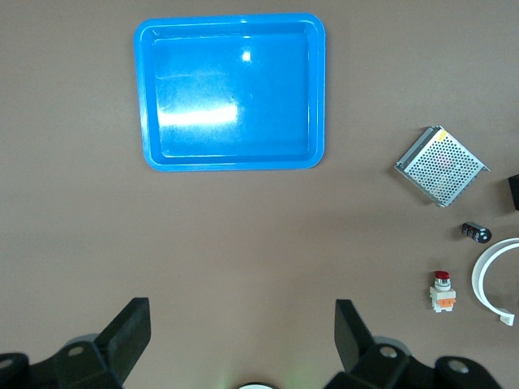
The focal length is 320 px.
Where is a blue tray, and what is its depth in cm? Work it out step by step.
Pixel: (231, 85)
Opposite edges: (139, 94), (323, 90)
Size in pixels = √((323 − 139)² + (94 − 90)²) = 184 px
Real size ≈ 33.3 cm
Depth = focal length × real size ÷ size in pixels = 320 × 33.3 ÷ 184 = 57.9 cm
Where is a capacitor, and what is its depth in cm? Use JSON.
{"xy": [478, 232], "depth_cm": 57.5}
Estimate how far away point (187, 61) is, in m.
0.573
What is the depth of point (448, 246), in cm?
63.3
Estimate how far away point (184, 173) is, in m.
0.615
